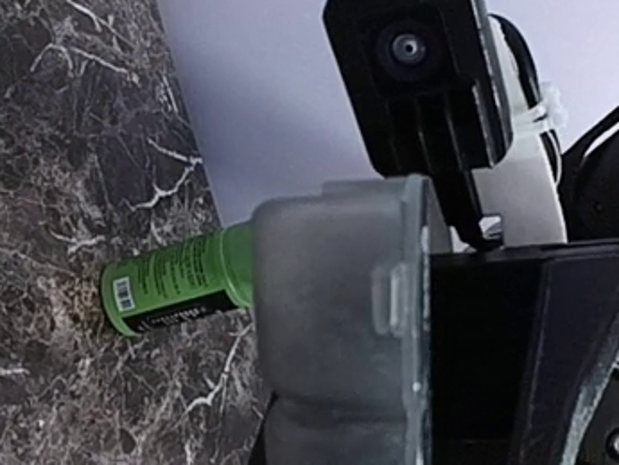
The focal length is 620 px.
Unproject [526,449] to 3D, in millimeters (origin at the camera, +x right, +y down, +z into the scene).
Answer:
(35, 35, 90)

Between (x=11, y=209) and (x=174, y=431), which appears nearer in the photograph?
(x=11, y=209)

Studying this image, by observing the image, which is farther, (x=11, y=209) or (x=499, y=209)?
(x=11, y=209)

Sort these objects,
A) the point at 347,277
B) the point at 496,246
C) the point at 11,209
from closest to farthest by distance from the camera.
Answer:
the point at 347,277 < the point at 496,246 < the point at 11,209

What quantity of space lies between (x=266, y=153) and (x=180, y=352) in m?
0.291

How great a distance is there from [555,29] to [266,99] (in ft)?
1.084

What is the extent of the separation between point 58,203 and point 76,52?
13.1cm

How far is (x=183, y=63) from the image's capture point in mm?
676

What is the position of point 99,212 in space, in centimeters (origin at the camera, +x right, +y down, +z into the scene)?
(-14.1, -1.4, 39.8)

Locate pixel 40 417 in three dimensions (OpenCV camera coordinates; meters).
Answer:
(-0.137, 0.091, 0.282)

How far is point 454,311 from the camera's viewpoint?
0.490ft

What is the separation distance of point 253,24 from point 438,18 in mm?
573

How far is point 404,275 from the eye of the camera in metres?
0.069

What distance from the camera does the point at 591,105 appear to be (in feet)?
2.036

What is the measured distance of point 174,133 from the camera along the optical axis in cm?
57.0

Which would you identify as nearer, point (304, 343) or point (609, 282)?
point (304, 343)

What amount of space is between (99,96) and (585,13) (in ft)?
1.682

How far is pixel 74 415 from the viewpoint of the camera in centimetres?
30.8

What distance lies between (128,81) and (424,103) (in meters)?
0.403

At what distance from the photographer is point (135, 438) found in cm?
35.9

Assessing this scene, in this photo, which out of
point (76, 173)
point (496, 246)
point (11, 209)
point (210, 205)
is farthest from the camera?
point (210, 205)

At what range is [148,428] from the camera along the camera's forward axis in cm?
37.6

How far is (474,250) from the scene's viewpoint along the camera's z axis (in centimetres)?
16.9
